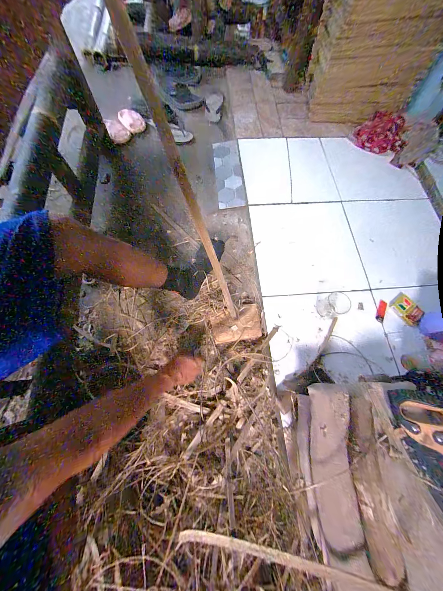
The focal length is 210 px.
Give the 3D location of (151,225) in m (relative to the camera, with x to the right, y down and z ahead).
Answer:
(-0.281, -0.284, 0.860)

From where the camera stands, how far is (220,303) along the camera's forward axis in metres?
0.727

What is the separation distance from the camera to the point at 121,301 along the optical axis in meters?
0.766

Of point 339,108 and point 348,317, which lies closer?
point 348,317

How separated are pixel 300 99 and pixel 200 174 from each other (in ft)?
1.998

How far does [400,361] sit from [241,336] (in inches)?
19.76

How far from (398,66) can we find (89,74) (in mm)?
1468

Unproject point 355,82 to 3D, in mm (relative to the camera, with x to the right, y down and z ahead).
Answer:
(575, -910, 910)

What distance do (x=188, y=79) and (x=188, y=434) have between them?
1.655 metres

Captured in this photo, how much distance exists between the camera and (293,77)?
100.8 centimetres

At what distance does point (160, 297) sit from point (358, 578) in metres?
0.790

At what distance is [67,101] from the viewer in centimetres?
75.0

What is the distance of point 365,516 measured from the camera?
398mm

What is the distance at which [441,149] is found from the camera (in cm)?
90.7

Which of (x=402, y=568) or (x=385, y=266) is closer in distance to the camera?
(x=402, y=568)

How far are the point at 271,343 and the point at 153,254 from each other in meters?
0.559

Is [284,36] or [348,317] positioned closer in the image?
[348,317]

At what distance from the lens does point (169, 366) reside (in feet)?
2.262

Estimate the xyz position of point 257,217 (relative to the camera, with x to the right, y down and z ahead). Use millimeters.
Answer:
(145, -311, 854)

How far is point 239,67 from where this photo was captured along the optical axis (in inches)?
43.29

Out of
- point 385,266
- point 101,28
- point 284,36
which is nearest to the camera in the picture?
point 385,266

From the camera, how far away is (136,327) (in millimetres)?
737

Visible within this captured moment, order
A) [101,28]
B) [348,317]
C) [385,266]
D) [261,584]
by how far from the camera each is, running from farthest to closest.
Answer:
[101,28] → [385,266] → [348,317] → [261,584]
